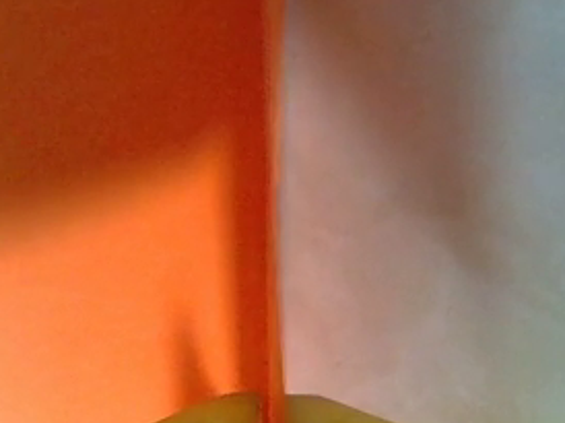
<question>For this image, is the camera closer to point [524, 386] or not, when compared with point [306, 279]? Write 1 for yes and 0 for no.</question>
<answer>1</answer>
<question>What's the depth to point [198, 322], in mm? Leave out the unit.</question>
<answer>117</answer>
<question>Please report the distance between the lens and point [256, 221]. Report lengths in mm. Leave out the unit.</question>
<answer>112</answer>
<question>Let me know the depth of point [151, 153]. Report lengths in mm. Leave out the unit.</question>
<answer>109</answer>
<question>Please tell me the depth of point [545, 137] as seen from the camera. Report lengths in mm. Leave out the unit.</question>
<answer>81</answer>
<question>I'd like the distance from the camera to point [277, 21]. Report lengths in mm. Leave out the unit.</question>
<answer>105</answer>
<question>Distance of point [306, 279] relative to point [151, 153], in mm? Leave out the unit.</question>
<answer>28</answer>
